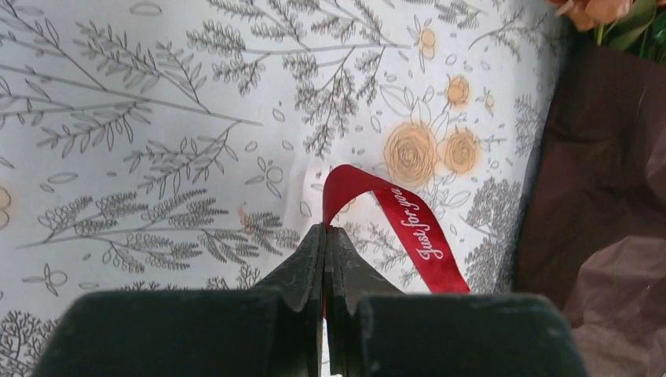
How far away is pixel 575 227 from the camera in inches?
8.69

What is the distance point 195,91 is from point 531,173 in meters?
0.237

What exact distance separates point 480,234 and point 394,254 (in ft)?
0.239

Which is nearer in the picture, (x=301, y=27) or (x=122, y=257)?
(x=122, y=257)

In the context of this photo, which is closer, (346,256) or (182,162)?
(346,256)

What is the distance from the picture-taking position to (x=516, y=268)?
0.247 m

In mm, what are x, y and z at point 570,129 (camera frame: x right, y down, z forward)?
(168, -45, 238)

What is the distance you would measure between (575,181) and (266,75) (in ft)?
0.706

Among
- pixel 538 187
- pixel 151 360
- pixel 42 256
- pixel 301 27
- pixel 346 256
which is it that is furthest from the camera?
pixel 538 187

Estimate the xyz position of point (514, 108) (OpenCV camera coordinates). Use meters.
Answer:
(0.129, -0.060, 0.240)

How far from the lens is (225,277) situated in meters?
0.160

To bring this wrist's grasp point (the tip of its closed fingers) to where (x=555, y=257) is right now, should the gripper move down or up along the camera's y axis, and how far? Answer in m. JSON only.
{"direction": "down", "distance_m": 0.024}

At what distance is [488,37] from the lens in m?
0.225

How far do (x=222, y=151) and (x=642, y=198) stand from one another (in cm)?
24.5

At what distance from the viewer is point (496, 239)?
0.241 meters

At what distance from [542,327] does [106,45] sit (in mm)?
167

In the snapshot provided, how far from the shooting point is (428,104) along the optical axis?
206 mm

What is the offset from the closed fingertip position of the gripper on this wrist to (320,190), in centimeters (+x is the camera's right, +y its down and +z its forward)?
(-0.6, -2.0, 2.9)

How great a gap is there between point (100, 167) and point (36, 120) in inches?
1.04

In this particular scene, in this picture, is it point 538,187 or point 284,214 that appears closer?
point 284,214

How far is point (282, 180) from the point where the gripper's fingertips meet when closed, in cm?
4.0

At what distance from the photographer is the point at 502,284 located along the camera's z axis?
0.247 meters

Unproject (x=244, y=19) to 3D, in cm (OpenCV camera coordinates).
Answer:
(-4.2, -8.1, 15.6)

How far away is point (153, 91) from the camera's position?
142 mm

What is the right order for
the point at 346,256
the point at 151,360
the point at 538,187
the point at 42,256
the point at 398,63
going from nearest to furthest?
the point at 151,360, the point at 346,256, the point at 42,256, the point at 398,63, the point at 538,187

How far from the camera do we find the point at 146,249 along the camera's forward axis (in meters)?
0.145

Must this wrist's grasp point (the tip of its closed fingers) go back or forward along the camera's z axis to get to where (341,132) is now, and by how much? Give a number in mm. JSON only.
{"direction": "forward", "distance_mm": 32}
